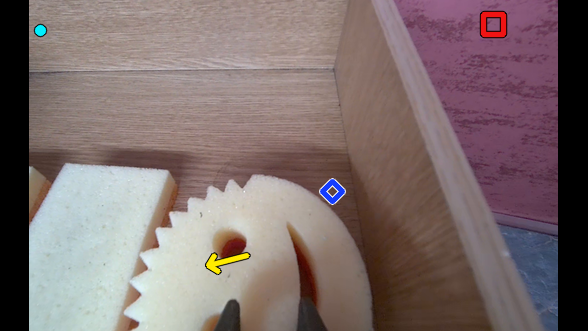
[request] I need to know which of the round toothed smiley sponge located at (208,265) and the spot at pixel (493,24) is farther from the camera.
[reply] spot at pixel (493,24)
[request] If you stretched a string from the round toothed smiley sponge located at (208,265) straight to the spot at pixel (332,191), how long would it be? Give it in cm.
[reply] 9.7
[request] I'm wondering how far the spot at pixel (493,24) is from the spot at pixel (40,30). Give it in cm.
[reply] 43.3
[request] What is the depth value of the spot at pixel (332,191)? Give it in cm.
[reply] 17.0
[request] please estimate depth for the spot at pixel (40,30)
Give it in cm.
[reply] 18.9
